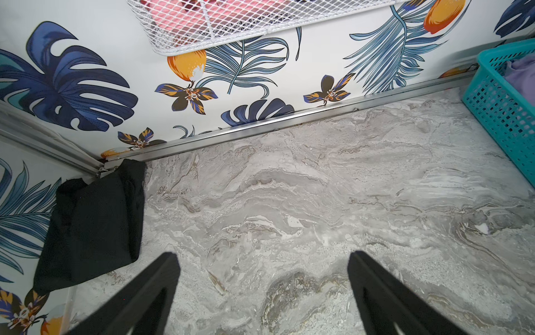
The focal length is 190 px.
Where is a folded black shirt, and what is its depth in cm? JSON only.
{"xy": [93, 226], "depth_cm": 40.2}
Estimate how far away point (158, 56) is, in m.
0.339
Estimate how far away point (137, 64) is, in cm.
34.2
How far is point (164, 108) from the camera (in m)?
0.439
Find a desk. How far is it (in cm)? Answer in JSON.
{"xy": [290, 203], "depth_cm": 41.5}
